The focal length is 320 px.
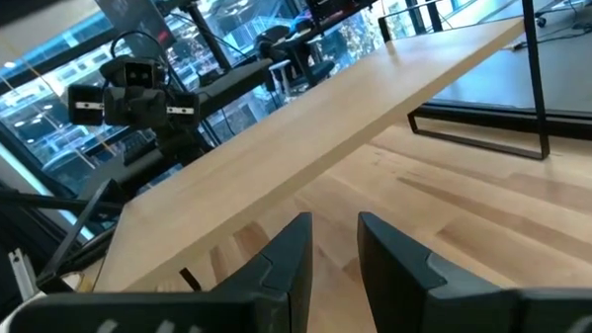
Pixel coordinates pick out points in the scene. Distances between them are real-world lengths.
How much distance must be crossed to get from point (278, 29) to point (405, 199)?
11.543 ft

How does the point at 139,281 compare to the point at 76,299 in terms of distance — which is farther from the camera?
the point at 139,281

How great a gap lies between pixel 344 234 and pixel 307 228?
30.4 centimetres

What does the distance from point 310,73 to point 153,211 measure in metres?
3.26

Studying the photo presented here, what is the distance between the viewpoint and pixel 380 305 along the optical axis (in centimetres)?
8.1

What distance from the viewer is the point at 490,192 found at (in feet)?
1.08

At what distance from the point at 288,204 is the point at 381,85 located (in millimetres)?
259

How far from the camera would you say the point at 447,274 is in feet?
0.21

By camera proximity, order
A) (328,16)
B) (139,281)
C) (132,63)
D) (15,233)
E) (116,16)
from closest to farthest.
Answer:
(139,281) → (132,63) → (15,233) → (116,16) → (328,16)

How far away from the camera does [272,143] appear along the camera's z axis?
0.31m

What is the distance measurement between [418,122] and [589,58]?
6.902ft

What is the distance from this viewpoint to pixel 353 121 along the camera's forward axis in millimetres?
260

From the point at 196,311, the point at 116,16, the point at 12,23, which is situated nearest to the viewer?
the point at 196,311

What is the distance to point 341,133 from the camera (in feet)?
0.81

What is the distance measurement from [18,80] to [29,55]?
0.872 feet

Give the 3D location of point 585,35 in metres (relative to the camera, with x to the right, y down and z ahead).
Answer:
(1.966, -0.893, 2.085)

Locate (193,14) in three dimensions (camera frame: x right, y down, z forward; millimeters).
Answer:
(-464, -690, 1468)

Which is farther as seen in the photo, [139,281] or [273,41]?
[273,41]

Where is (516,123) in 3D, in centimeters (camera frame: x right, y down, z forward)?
(27.7, -5.5, 38.8)

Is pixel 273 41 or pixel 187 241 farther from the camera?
pixel 273 41

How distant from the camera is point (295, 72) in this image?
344.6 cm

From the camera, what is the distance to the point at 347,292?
0.31 metres

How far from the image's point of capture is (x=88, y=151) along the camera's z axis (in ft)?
11.39
